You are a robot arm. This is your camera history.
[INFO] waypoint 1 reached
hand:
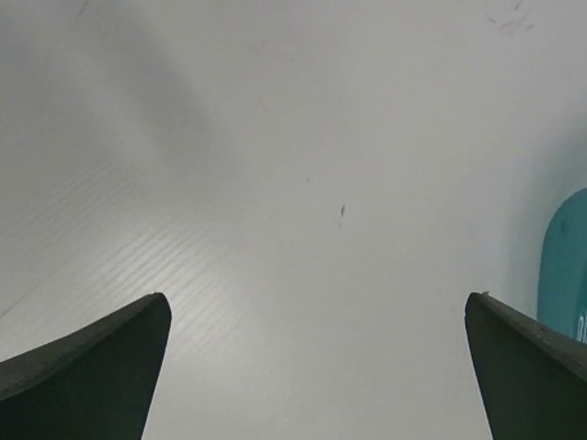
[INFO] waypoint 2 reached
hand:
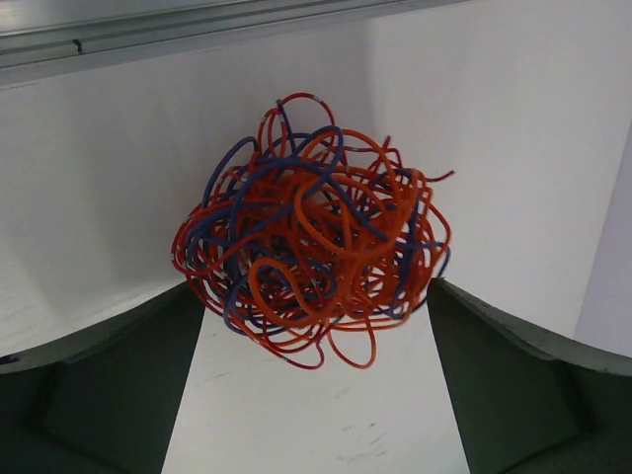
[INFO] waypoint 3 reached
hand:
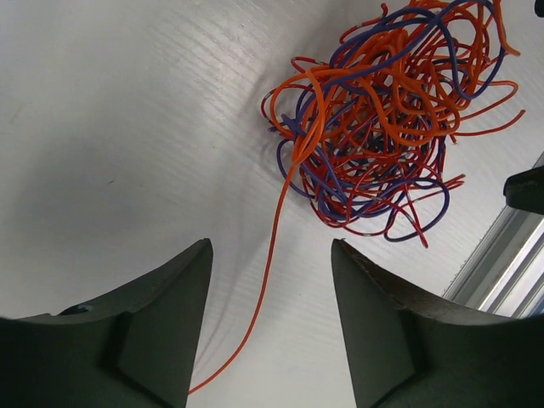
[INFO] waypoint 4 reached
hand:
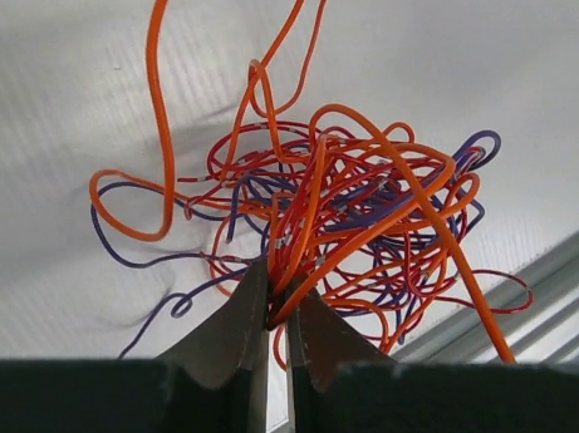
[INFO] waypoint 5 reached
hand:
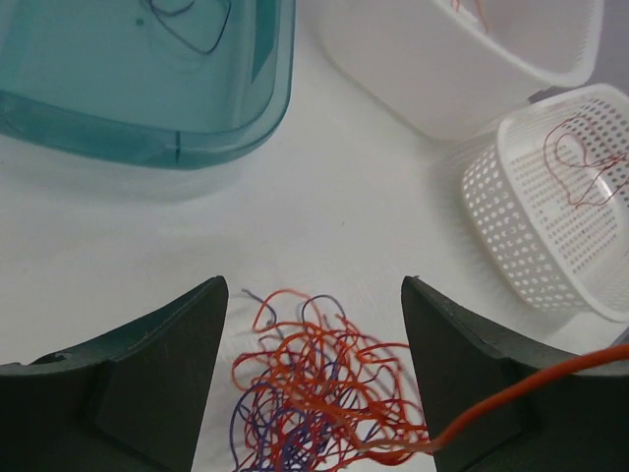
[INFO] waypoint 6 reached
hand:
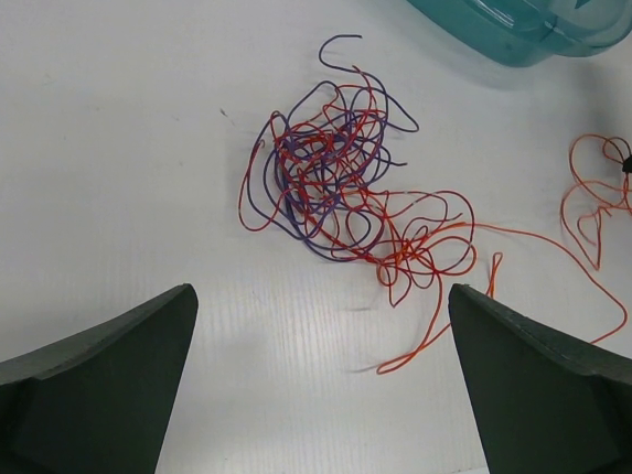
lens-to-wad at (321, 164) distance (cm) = 33
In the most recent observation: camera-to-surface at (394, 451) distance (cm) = 30
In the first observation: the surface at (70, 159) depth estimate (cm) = 27
